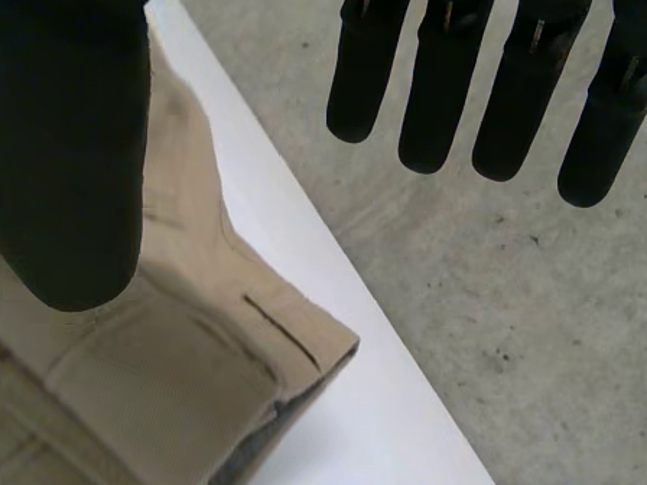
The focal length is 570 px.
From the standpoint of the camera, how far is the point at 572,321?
0.512m

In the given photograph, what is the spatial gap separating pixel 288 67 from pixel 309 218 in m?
0.199

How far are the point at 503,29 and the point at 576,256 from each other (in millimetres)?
244

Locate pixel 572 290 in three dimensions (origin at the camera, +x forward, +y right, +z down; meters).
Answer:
(0.516, 0.234, 0.045)

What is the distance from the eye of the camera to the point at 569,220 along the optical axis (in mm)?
524

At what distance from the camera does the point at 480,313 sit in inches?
21.77

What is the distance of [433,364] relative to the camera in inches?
22.29

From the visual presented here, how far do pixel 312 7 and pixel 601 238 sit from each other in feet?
1.384

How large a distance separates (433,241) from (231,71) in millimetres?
340

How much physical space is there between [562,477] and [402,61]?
17.86 inches

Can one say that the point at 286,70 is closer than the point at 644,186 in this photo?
No

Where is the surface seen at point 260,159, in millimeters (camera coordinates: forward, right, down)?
(629, -67, -89)

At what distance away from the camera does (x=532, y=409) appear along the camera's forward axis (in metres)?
0.520

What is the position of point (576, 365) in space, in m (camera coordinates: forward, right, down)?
(0.506, 0.235, 0.115)

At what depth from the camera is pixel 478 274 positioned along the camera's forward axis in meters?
0.558

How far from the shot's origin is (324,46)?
671mm

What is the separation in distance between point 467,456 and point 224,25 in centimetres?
58.5

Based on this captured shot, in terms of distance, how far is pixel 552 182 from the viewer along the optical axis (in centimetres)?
53.7

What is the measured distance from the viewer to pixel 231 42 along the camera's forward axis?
732mm
